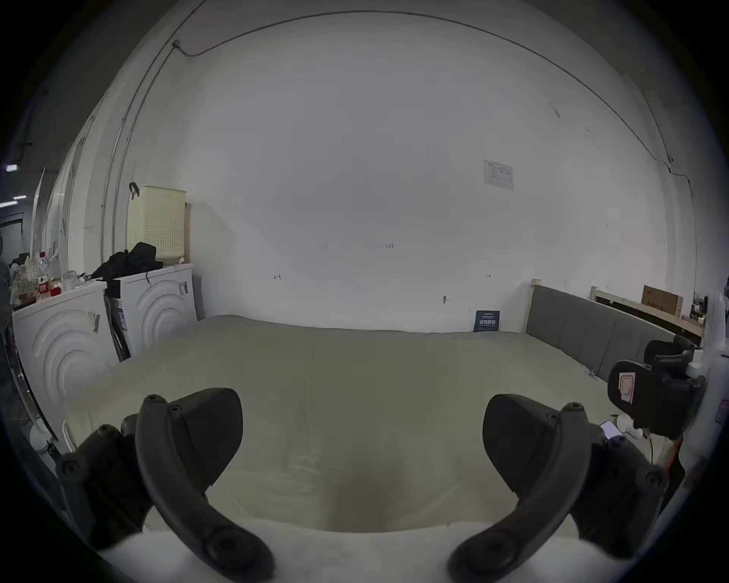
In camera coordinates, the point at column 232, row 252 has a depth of 46.6 inches.
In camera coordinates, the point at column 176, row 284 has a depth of 37.7 inches.
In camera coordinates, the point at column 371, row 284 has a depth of 46.8 inches.
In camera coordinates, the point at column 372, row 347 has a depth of 37.4 inches.
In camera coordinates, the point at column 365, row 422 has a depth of 19.3 inches.
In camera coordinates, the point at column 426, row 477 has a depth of 12.6 inches.
